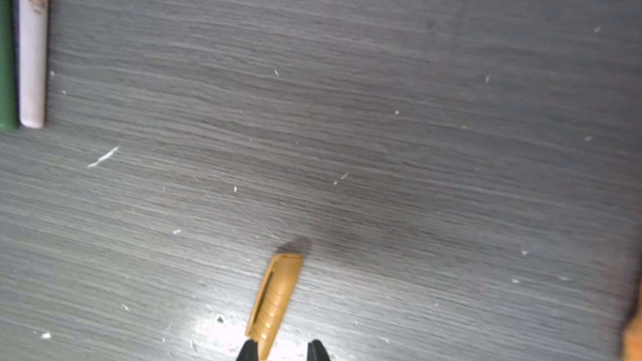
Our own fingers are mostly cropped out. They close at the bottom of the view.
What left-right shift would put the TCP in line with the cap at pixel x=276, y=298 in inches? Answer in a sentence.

The lateral shift required before the jaws line up with the cap at pixel x=276, y=298 is 0.1 inches to the left.

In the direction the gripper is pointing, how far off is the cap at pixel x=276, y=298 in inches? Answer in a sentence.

The approach depth from the fingertips to the cap at pixel x=276, y=298 is about 1.8 inches.

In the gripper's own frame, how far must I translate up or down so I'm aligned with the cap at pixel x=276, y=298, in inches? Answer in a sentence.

The up/down offset of the cap at pixel x=276, y=298 from the tool axis, in the end effector's frame, is 0.8 inches down.

